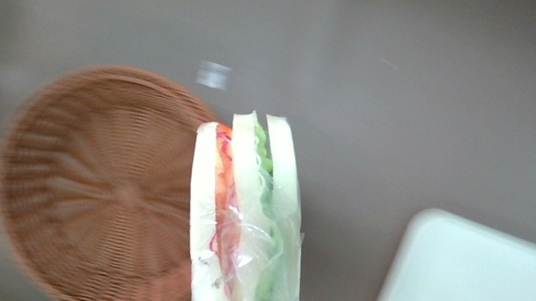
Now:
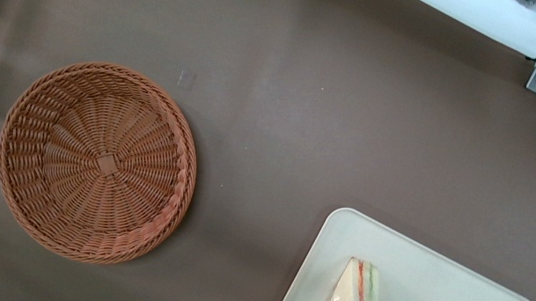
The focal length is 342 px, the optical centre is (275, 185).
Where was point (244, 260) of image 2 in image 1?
[311, 291]
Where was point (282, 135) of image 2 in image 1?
[343, 129]
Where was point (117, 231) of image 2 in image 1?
[156, 276]
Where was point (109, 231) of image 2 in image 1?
[146, 277]
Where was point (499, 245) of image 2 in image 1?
out of view
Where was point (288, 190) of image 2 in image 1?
[357, 198]
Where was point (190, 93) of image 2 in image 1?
[220, 91]
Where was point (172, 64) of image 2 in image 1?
[193, 57]
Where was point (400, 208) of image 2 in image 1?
[503, 203]
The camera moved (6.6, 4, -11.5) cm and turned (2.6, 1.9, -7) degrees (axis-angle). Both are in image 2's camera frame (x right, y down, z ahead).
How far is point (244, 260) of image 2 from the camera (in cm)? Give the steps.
In image 1: (311, 291)
Lens distortion: small
With the camera's turn undone = (311, 291) rotated by (-2.6, -1.9, 7) degrees = (286, 311)
Parallax in y = 311 - 260 = 51 px
Pixels from centre = 311 - 185 = 126 px
Depth = (focal length * move down - pixels from centre * move ahead) / parallax = (342 * 4 - 126 * (-11.5)) / 51 = (1368 - (-1449)) / 51 = 2817 / 51 = 55.2 cm
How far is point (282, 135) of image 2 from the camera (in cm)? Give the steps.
In image 1: (343, 129)
Lens distortion: small
With the camera's turn undone = (343, 129) rotated by (-2.6, -1.9, 7) degrees = (336, 153)
Parallax in x = 336 - 282 = 54 px
Pixels from centre = 336 - 275 = 61 px
Depth = (focal length * move right - pixels from centre * move ahead) / parallax = (342 * 6.6 - 61 * (-11.5)) / 54 = (2257.2 - (-701.5)) / 54 = 2958.7 / 54 = 54.8 cm
